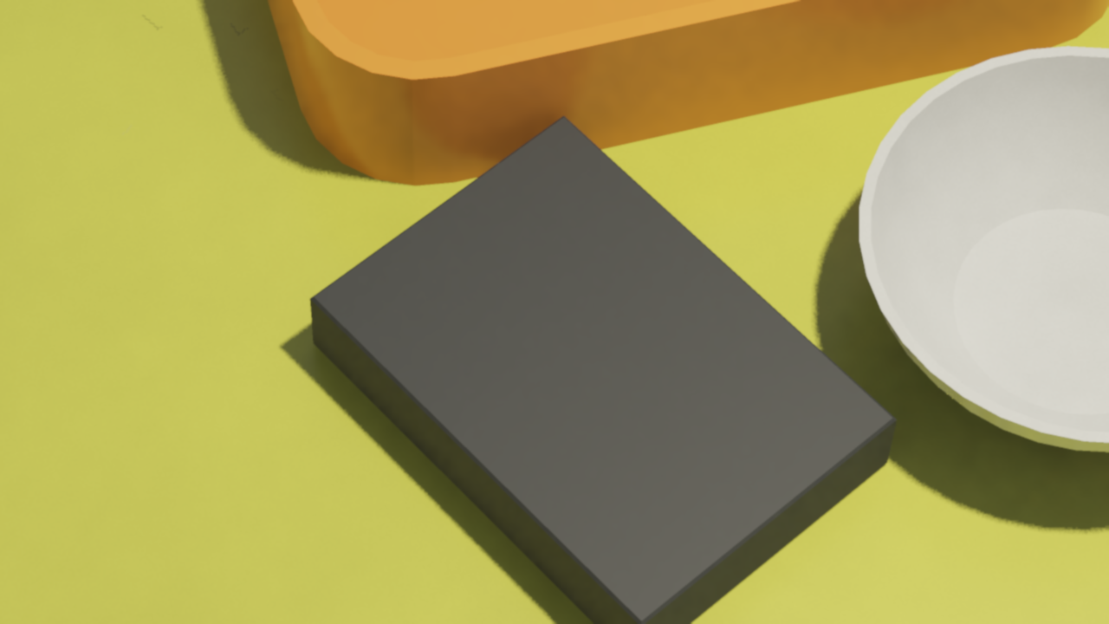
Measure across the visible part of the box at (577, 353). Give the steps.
True span ≈ 12.9 cm
Endpoints: (433, 209), (775, 552)
Span in pixels = √((775 − 433)² + (552 − 209)²) = 484 px
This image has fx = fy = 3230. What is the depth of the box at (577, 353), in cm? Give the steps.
Depth = focal length × true span / span in pixels = 3230 × 12.9 / 484 = 86.1 cm
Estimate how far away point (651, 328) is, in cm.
83.4
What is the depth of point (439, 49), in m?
0.906
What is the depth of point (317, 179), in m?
0.885
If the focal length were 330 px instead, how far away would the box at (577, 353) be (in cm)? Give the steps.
Depth = focal length × true span / span in pixels = 330 × 12.9 / 484 = 8.8 cm
